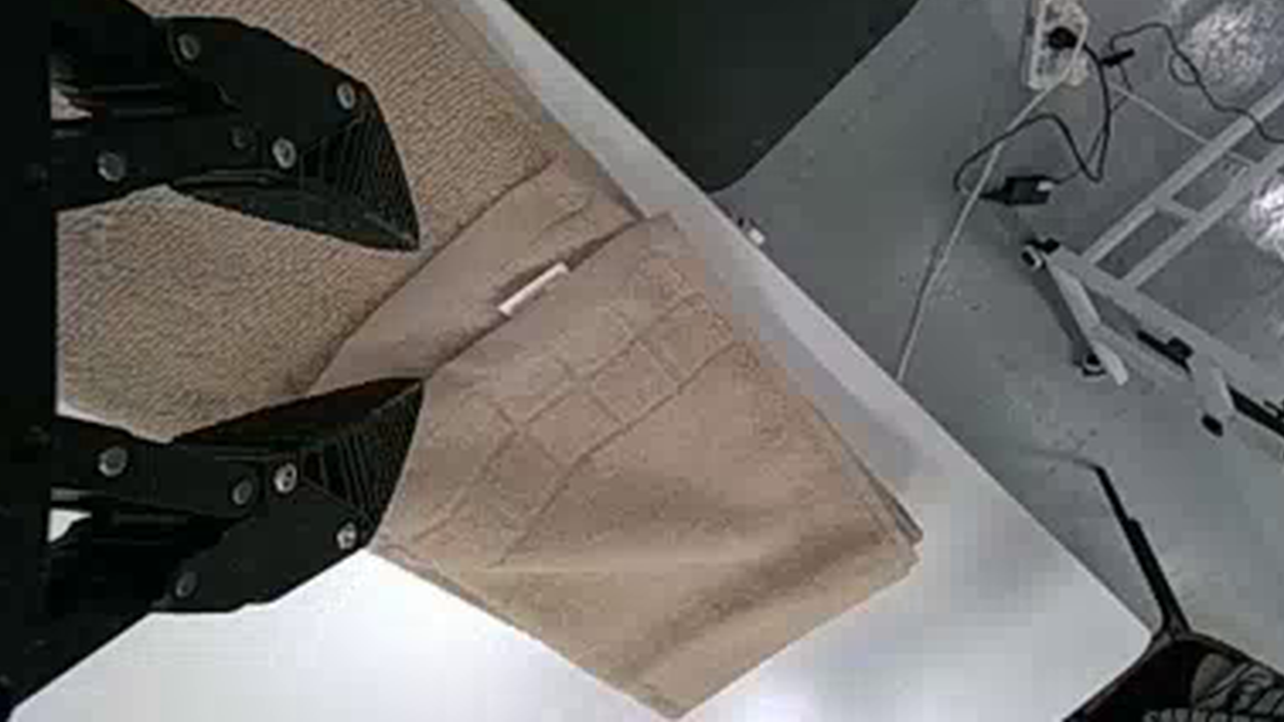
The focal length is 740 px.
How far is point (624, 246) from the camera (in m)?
0.274
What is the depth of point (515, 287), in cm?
26.9
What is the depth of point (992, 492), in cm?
44.5
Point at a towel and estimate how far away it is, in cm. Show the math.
Location: (642, 505)
Endpoints: (494, 615), (789, 378)
Apparent size = √((789 - 494)² + (615 - 378)²) = 378 px
Real size ≈ 17.4 cm
Depth = focal length · real size / apparent size = 740 · 17.4 / 378 = 34.1 cm
